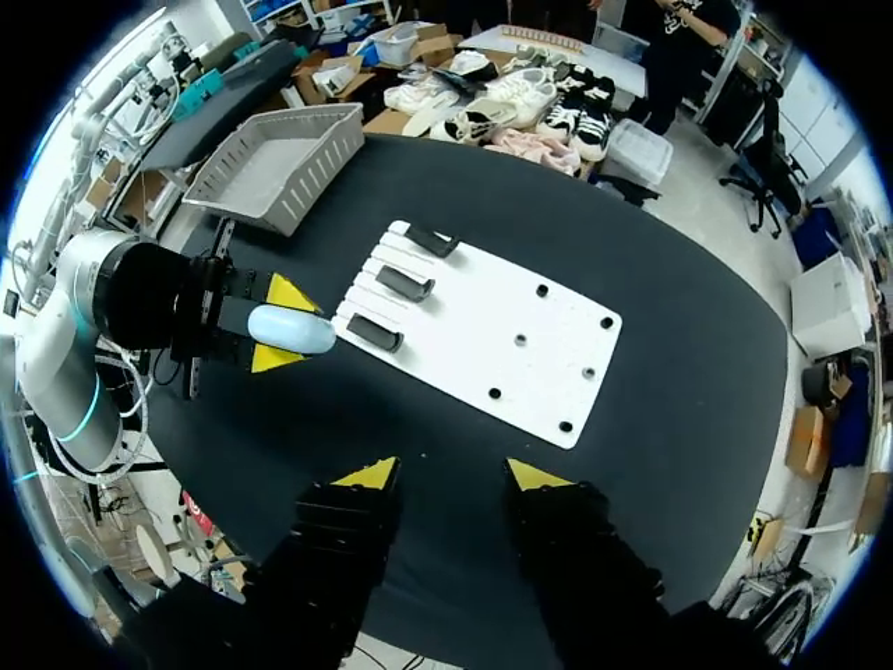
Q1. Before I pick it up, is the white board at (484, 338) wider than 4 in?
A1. Yes

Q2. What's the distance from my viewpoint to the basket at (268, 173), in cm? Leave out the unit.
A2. 41

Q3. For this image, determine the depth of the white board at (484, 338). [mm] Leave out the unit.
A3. 302

